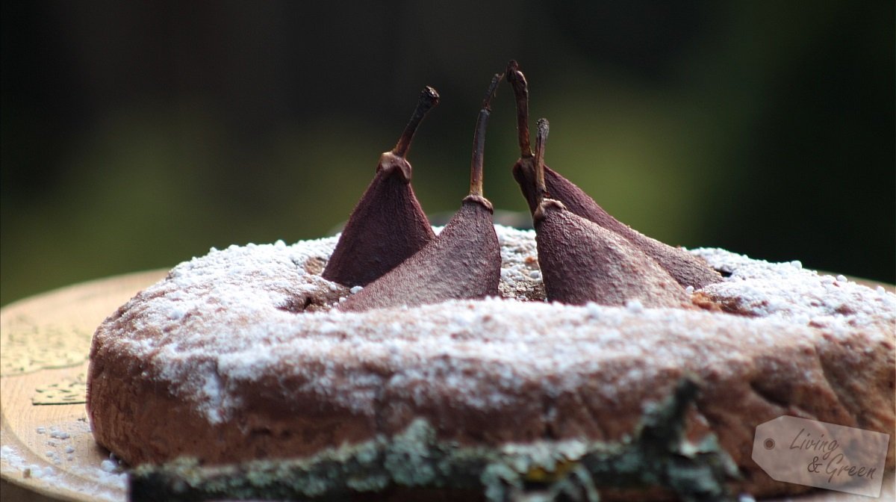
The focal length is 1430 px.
Measured from the camera, is the pear stem at (481, 138) farther than point (363, 366)? Yes or no? -> yes
What's the as-the-crow-flies distance from the dark pear half at (449, 251) to the pear stem at (481, 138)? -> approximately 3.9 centimetres
Give the depth of point (623, 418) relative to the camera. -> approximately 34.5 centimetres
What's the range from the camera to point (626, 333)? -> approximately 35.9 centimetres
How much further from the lens than point (641, 374) is the dark pear half at (449, 251)? -> approximately 6.6 centimetres
Between point (641, 374) and point (626, 333), what's the distance? -> approximately 1.6 centimetres
